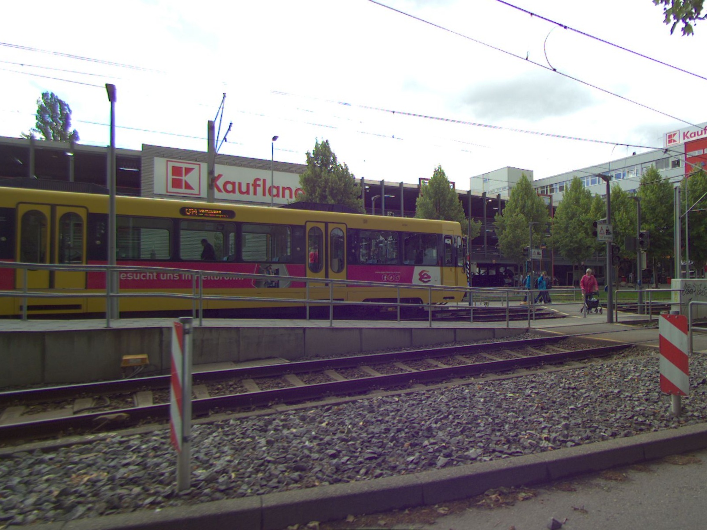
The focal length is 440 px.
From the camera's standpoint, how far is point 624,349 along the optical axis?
320 inches

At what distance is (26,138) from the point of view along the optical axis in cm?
3319

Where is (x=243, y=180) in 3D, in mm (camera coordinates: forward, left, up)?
(39284, 9664, 7186)

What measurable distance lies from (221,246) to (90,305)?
466 centimetres

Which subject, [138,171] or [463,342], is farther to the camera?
[138,171]

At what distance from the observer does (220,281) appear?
12.9m

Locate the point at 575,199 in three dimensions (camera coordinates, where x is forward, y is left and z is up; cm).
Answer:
(4730, -2491, 708)

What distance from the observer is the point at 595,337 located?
9.11 metres

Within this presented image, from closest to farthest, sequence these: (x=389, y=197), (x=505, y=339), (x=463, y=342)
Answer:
(x=505, y=339), (x=463, y=342), (x=389, y=197)

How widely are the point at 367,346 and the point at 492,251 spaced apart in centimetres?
4671

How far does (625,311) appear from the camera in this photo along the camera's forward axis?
605 inches

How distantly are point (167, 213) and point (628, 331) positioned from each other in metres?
12.3

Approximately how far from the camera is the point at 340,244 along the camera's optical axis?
14.7 m

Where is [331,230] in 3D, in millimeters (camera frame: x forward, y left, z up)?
(16877, 843, 1264)

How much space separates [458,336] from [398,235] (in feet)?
20.3

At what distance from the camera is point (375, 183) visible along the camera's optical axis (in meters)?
45.7

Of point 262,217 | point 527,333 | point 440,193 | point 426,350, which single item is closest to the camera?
point 426,350

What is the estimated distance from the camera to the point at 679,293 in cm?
1428

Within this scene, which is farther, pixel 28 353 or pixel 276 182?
pixel 276 182

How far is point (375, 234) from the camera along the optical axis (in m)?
17.7

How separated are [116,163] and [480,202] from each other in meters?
41.6

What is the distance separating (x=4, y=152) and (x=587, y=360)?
142 ft

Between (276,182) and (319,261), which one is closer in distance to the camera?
(319,261)
